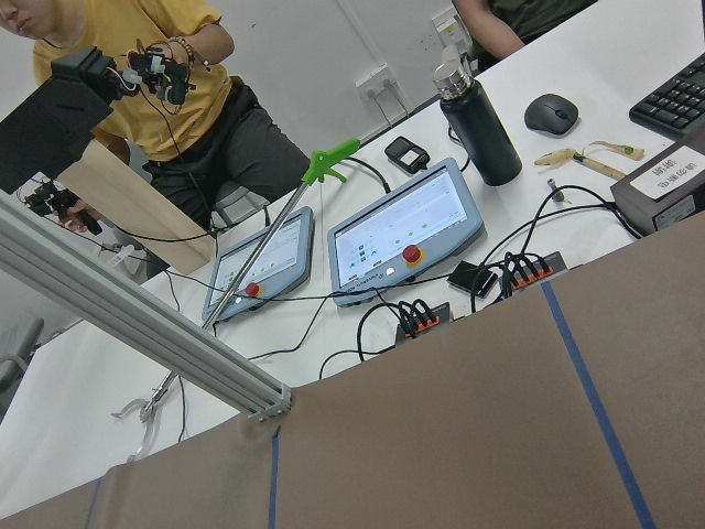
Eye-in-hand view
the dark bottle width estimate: 67 millimeters
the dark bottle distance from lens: 783 millimeters
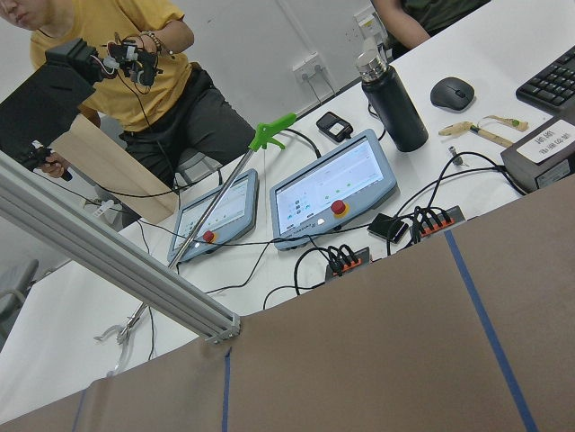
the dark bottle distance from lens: 779 millimeters
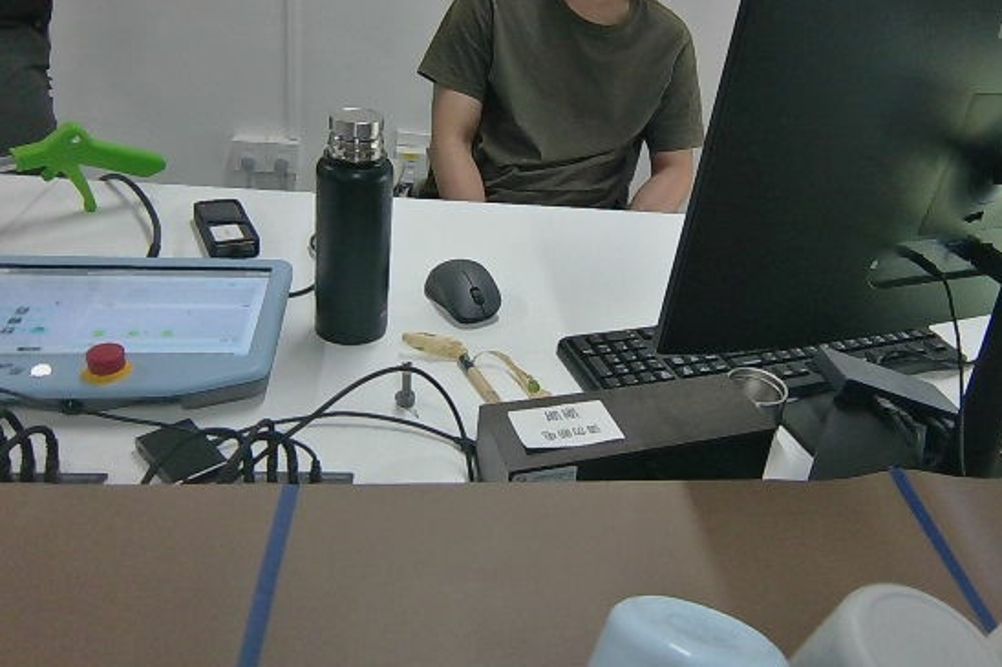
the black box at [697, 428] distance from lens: 672 millimeters
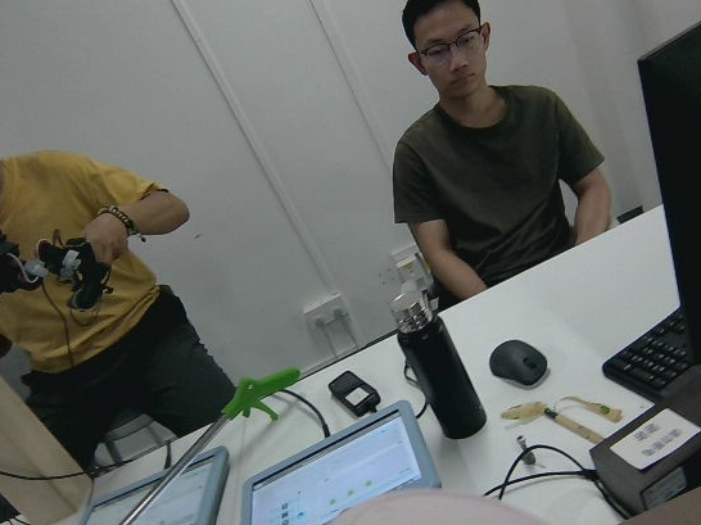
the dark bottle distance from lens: 796 millimeters
